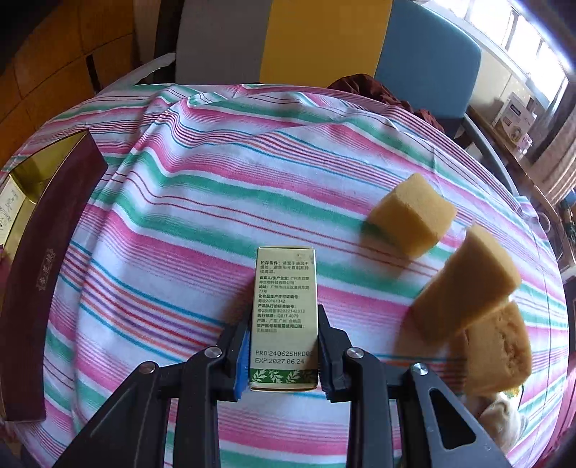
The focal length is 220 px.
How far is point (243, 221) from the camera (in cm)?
15.4
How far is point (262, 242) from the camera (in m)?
0.149
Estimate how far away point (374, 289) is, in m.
0.144
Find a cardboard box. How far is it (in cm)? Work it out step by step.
Position in the image: (284, 315)
Endpoints: (252, 319), (317, 319)
Span in pixels = 317 - 252 = 65 px
True span ≈ 3.0 cm
Depth = focal length · true span / span in pixels = 220 · 3.0 / 65 = 10.2 cm
